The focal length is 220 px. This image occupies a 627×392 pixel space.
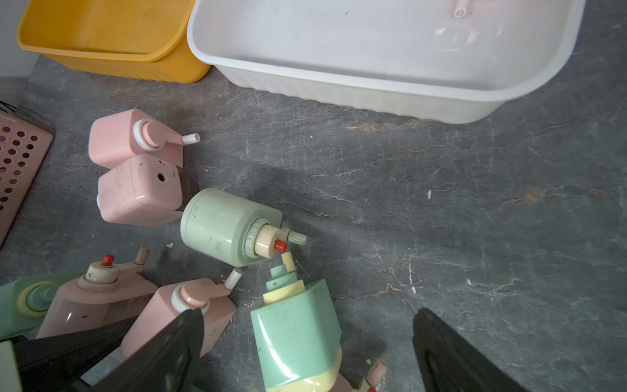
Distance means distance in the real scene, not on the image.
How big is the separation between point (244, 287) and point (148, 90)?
334 millimetres

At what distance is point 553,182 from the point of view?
0.20m

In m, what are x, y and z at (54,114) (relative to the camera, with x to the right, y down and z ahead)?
(-0.474, -0.142, 0.410)

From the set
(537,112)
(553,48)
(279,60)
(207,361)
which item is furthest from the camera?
(279,60)

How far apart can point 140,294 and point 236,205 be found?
18.3 centimetres

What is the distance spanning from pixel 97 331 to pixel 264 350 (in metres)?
0.15

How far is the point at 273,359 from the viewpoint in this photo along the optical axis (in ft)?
0.52

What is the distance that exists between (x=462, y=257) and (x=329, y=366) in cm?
15.4

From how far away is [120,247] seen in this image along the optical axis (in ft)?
1.03

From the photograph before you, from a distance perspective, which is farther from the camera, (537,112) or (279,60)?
(279,60)

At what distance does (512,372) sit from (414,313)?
0.268 ft

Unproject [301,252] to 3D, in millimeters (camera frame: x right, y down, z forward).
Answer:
(-6, 60, 247)

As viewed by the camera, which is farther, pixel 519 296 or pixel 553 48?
pixel 519 296

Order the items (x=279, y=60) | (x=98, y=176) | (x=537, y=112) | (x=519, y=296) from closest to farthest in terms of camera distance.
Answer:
1. (x=519, y=296)
2. (x=537, y=112)
3. (x=279, y=60)
4. (x=98, y=176)

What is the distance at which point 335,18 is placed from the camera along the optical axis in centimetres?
28.5

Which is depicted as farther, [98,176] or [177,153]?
[98,176]

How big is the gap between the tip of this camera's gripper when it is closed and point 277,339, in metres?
0.08

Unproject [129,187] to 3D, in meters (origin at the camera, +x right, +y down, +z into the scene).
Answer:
(-0.180, -0.008, 0.222)

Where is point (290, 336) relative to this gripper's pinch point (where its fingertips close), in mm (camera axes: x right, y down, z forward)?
(-12, 45, 62)

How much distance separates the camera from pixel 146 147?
0.25m

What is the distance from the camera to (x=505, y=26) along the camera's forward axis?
0.750 ft

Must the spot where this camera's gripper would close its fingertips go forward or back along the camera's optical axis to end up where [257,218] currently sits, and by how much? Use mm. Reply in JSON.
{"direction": "forward", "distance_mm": 95}

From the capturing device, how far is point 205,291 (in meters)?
0.21

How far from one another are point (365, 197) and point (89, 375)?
41.7 centimetres

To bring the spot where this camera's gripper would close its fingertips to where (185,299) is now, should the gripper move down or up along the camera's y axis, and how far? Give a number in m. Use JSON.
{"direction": "down", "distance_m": 0.035}

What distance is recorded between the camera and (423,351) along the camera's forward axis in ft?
0.29

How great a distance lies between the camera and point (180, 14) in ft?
1.19
